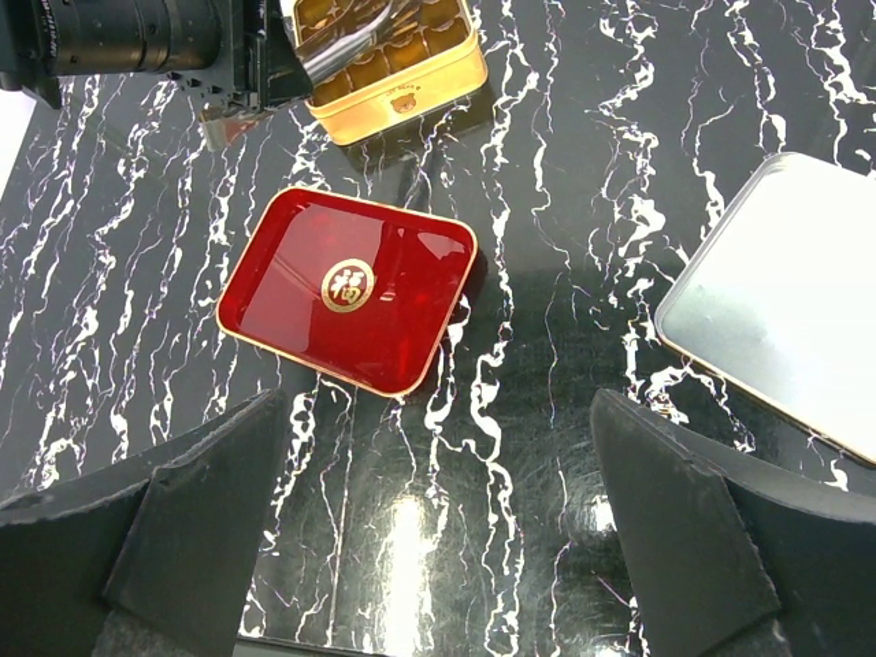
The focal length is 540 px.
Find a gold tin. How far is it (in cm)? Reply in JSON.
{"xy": [430, 65], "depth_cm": 50.8}
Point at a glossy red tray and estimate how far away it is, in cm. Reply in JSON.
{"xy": [345, 286], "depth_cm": 51.5}
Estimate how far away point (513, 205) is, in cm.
49.2
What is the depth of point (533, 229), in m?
0.478
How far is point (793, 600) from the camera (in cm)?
6.4
